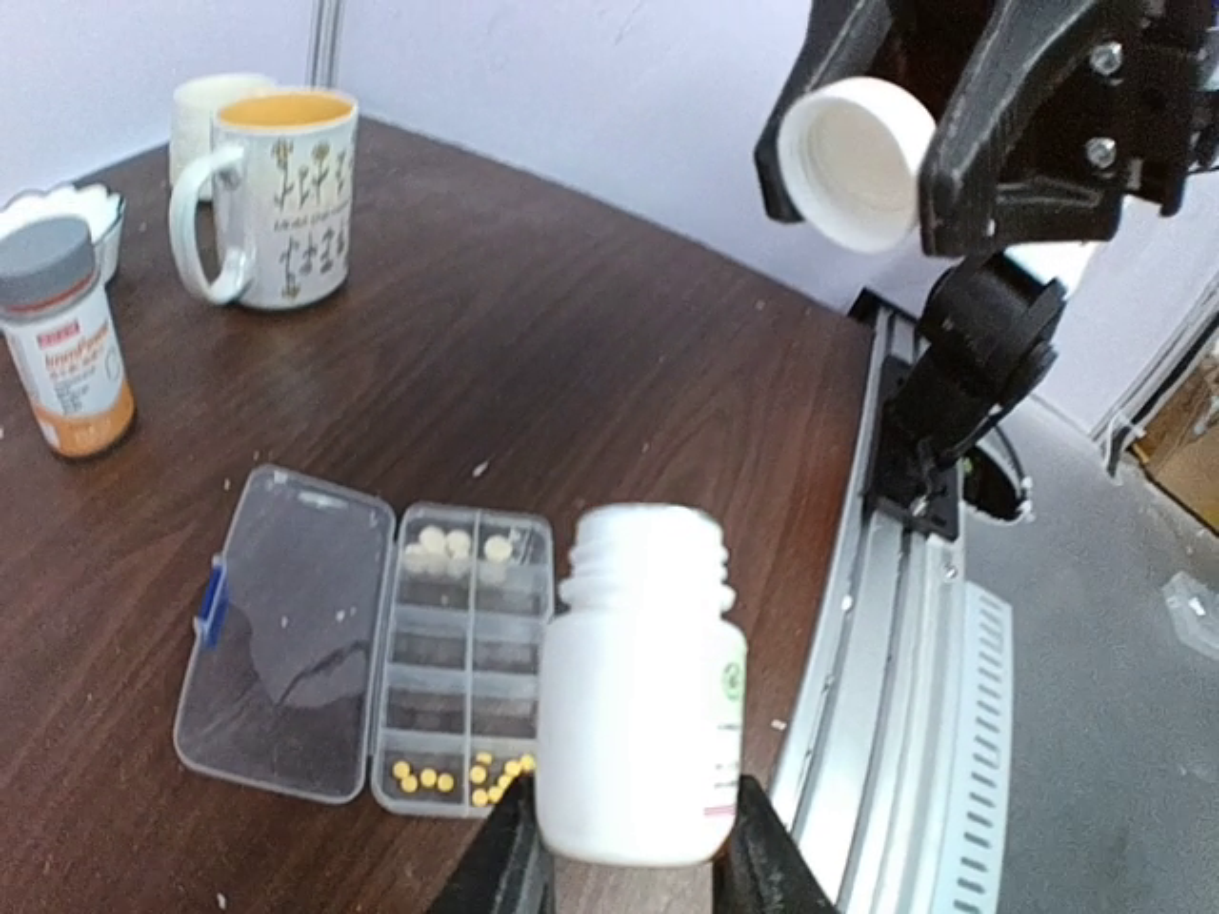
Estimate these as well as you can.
Prompt: What's the range from the camera to the flowered mug seen at (280, 160)? No need to be exact.
Response: 28 centimeters.

Prompt: Let's figure out how wide the white bottle seen at (640, 713) is. No need to be exact.
Response: 3 centimeters.

Prompt: Please tell me the depth of the white bottle seen at (640, 713) as seen from the camera. No need to be exact.
Response: 7 centimeters.

